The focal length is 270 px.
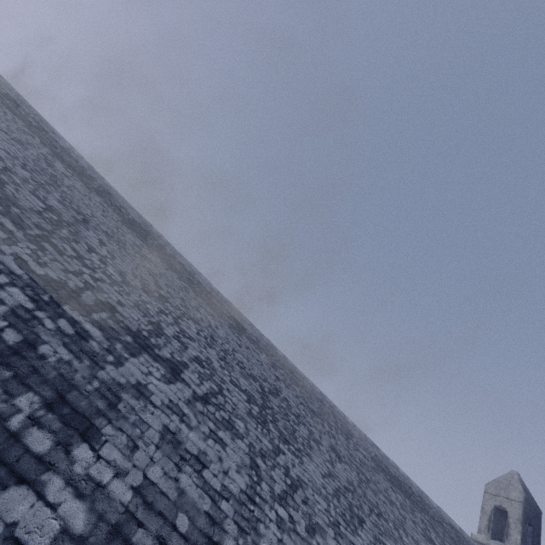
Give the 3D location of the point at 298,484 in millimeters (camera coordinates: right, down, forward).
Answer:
(576, 4690, 6039)

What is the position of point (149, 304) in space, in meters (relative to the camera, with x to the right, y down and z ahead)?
(-3.22, 0.84, 7.14)

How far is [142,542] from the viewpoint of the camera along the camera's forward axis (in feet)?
10.8

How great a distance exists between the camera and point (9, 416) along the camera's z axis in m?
3.26

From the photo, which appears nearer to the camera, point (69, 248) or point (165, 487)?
point (165, 487)

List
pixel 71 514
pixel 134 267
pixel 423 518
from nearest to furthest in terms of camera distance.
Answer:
pixel 71 514, pixel 134 267, pixel 423 518

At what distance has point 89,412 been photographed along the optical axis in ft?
13.0

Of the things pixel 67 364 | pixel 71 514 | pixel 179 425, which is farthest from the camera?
pixel 179 425

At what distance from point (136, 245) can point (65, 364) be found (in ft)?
18.8

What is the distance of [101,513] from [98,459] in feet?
2.00

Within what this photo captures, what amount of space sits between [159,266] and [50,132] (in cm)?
715

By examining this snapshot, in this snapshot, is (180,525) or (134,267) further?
(134,267)

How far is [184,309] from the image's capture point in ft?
27.2

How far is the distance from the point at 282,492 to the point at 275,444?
1061mm

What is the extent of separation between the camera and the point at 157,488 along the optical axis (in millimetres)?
3873

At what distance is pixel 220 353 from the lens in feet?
25.8

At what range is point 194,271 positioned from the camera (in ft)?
35.4

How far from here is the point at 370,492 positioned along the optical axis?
8.10 metres

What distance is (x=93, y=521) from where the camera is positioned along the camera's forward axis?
312 centimetres

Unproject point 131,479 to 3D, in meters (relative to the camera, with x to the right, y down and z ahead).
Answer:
(-1.92, 2.82, 3.72)

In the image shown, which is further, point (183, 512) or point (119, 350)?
point (119, 350)

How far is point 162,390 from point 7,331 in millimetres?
2568

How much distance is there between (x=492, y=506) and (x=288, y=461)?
1323 cm
